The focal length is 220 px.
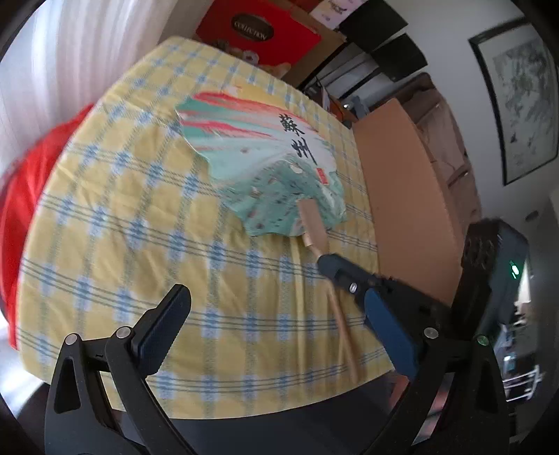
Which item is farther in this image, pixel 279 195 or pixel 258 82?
pixel 258 82

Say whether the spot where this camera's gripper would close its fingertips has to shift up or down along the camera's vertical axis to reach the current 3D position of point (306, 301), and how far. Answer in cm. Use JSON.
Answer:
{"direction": "down", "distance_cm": 2.9}

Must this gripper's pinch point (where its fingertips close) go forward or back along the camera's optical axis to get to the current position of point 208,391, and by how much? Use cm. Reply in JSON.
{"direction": "back", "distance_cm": 2.4}

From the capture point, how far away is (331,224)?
22.0 cm

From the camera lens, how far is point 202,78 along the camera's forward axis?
0.627 feet

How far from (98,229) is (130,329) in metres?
0.08

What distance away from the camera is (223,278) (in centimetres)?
14.4

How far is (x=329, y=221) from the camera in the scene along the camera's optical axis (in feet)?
0.71

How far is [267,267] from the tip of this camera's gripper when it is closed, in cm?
3.6

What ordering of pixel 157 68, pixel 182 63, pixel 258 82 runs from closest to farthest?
pixel 157 68 < pixel 182 63 < pixel 258 82

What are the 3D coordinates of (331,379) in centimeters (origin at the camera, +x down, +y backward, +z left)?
(14.6, -16.3, -5.1)

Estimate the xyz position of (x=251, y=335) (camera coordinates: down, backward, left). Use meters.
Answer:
(0.077, -0.139, 0.019)

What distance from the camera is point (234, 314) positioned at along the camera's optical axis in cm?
13.9

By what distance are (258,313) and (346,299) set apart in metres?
0.10

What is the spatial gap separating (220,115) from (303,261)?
15.6 cm

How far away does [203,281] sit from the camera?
0.14m

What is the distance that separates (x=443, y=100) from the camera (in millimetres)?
704

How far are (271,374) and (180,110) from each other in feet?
0.76

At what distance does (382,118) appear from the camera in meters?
0.31

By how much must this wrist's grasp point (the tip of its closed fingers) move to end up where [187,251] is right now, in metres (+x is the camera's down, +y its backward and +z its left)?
(-0.018, -0.005, 0.060)

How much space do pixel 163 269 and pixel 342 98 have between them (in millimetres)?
1113

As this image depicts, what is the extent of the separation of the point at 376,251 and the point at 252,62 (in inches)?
22.08

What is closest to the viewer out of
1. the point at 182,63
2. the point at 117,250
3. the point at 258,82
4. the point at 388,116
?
the point at 117,250

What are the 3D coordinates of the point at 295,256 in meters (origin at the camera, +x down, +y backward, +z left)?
(0.026, -0.185, -0.015)

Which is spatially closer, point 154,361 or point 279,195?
point 154,361

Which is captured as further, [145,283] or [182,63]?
[182,63]

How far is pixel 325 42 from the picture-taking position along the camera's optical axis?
0.47 m
